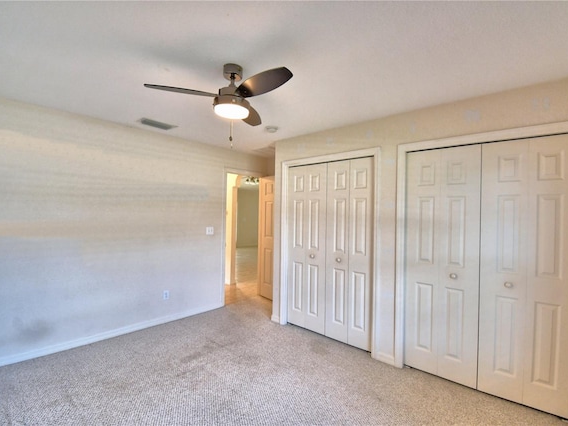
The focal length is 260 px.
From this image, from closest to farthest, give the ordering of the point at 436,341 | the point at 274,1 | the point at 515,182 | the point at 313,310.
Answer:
the point at 274,1, the point at 515,182, the point at 436,341, the point at 313,310

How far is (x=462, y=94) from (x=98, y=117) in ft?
11.5

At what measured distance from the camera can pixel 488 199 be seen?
2.04m

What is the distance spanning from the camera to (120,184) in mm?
3101

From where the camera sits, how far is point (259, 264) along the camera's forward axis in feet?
15.2

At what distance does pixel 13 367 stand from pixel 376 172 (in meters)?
3.79

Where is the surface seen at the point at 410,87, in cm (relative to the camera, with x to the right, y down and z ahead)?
(98, -96, 198)

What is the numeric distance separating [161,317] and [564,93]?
176 inches

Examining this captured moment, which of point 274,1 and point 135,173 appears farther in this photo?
point 135,173

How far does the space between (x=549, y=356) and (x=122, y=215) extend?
13.6 feet

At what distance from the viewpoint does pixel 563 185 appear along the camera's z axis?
69.2 inches

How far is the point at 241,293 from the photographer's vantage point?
473 centimetres

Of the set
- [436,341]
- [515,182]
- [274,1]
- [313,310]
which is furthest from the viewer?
[313,310]

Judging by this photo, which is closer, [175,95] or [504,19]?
[504,19]

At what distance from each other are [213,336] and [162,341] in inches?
21.1

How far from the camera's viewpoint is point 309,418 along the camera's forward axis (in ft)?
5.96

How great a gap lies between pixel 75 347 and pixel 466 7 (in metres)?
4.14

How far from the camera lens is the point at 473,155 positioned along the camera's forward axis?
2.11 meters

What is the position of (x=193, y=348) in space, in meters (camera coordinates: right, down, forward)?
(-0.94, 1.42, 2.78)

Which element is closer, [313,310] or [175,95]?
[175,95]

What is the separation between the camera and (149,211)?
334cm

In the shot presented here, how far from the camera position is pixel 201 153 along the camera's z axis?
12.4ft

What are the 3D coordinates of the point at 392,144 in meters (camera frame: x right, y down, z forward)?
(1.06, -0.67, 2.52)
